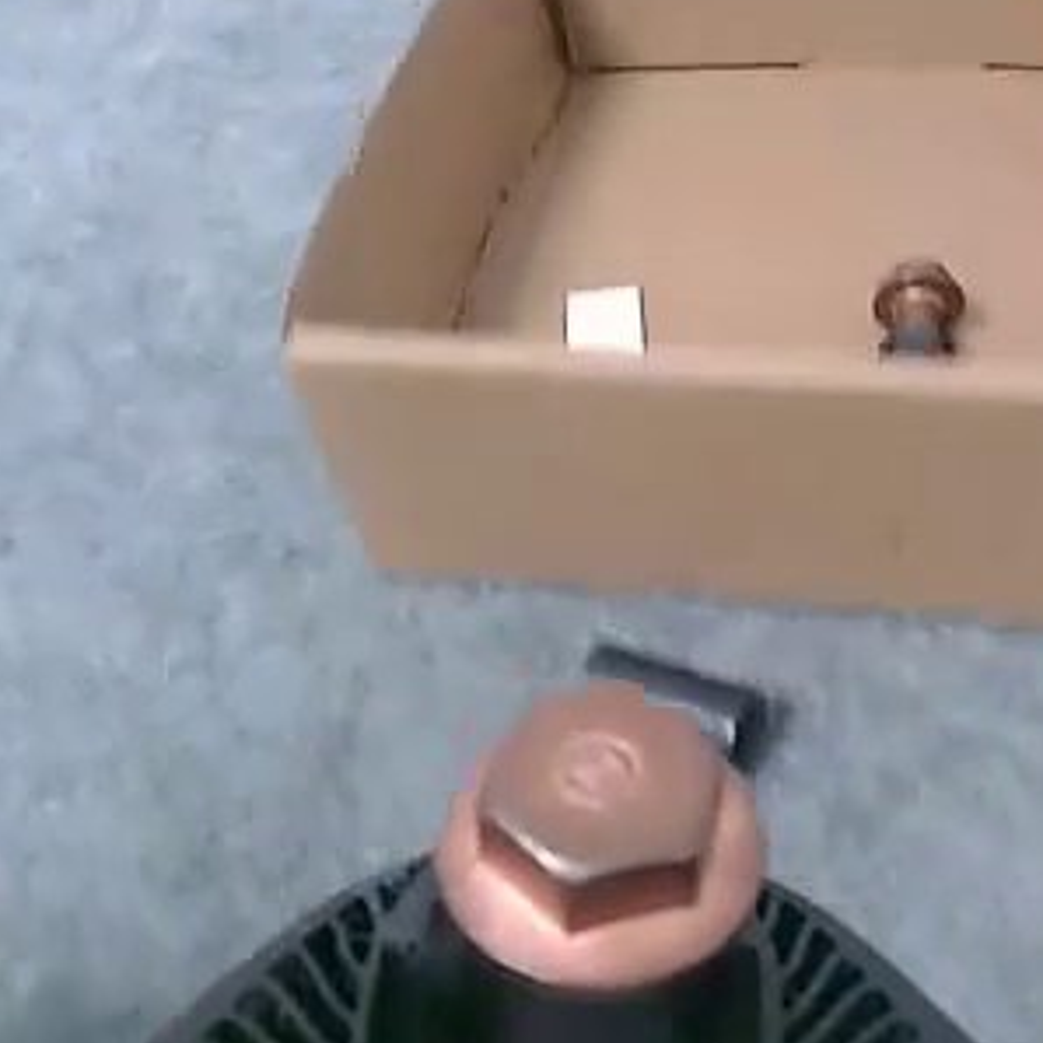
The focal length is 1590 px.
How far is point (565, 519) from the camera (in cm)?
31.9
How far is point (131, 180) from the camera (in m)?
0.437
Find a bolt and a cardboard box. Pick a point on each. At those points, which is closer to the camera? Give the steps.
Bolt: pixel (918, 306), depth ~ 35.4 cm
Cardboard box: pixel (726, 71), depth ~ 43.4 cm
Depths: 35.4 < 43.4
Closer: bolt
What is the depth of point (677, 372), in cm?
27.9
